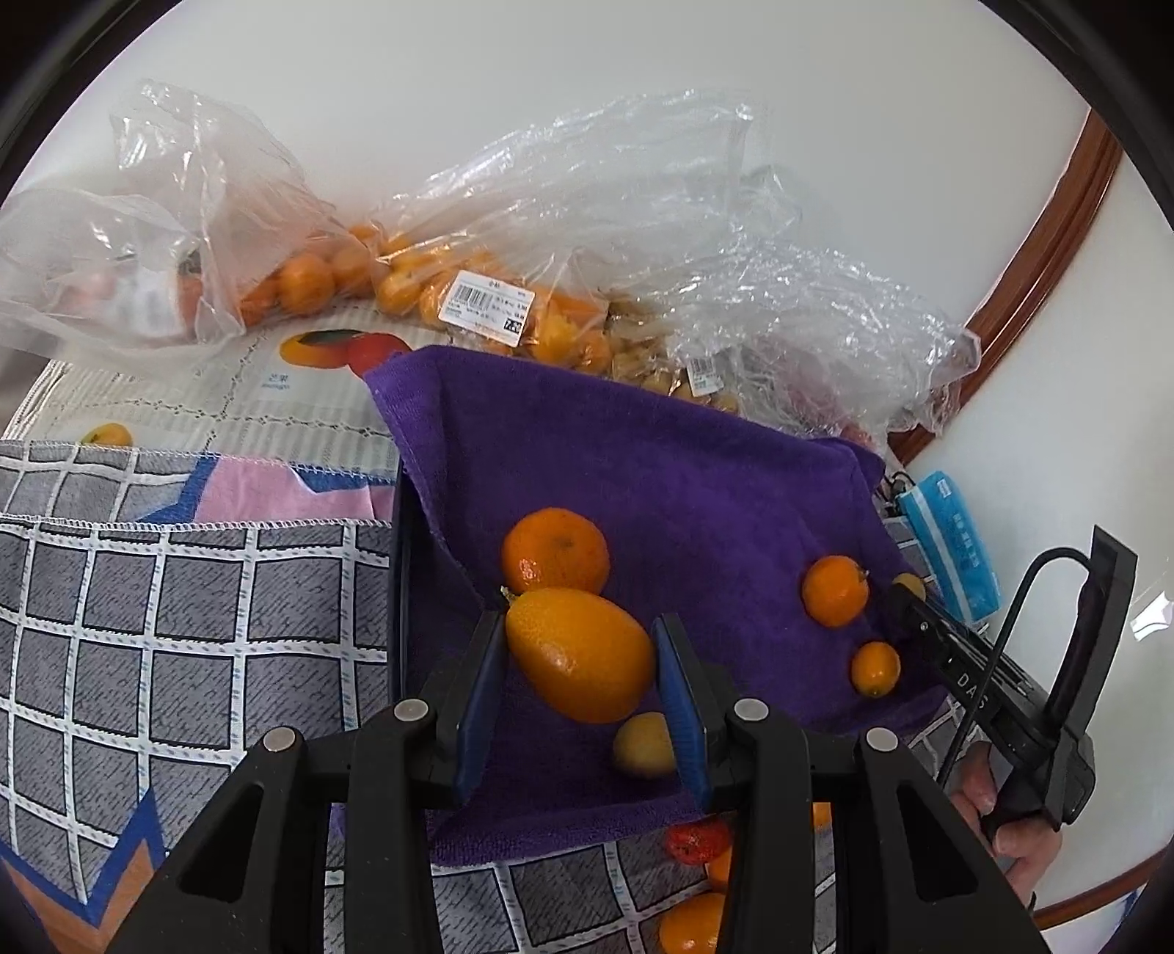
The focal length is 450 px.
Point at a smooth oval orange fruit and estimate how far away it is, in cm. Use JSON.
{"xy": [580, 650], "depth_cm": 10.1}
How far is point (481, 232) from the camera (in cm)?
24.1
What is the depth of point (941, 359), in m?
0.20
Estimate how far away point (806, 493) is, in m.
0.31
